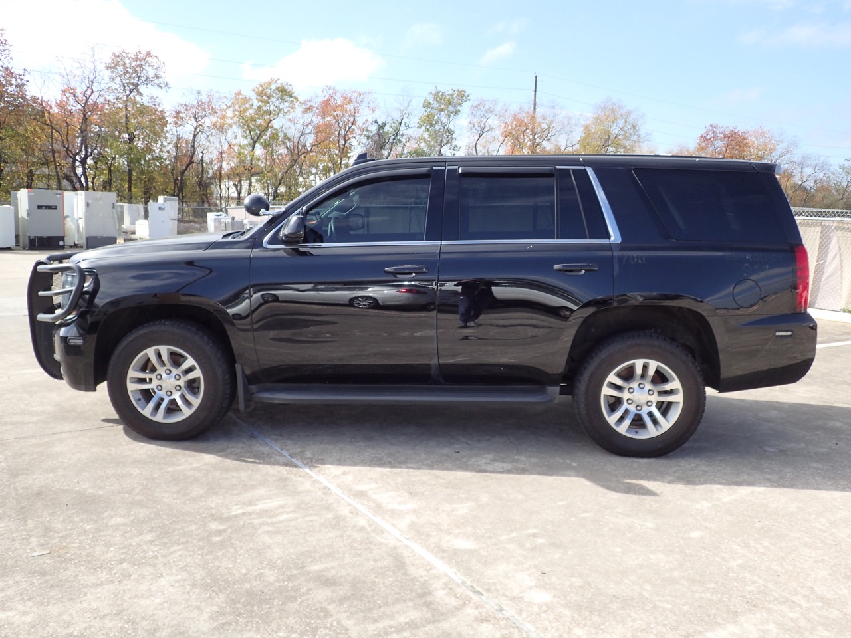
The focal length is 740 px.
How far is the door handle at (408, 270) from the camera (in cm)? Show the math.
Opposite edges: (383, 270), (428, 269)
Real size: about 26.8 cm
Size in the image = sqrt((428 - 383)^2 + (270 - 269)^2) = 45 px
Distance = focal length * real size / size in the image = 740 * 26.8 / 45 = 440.7 cm
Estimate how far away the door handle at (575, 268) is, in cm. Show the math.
Opposite edges: (553, 268), (598, 268)
Real size: about 27.0 cm
Size in the image = 598 - 553 = 45 px
Distance = focal length * real size / size in the image = 740 * 27.0 / 45 = 444.0 cm
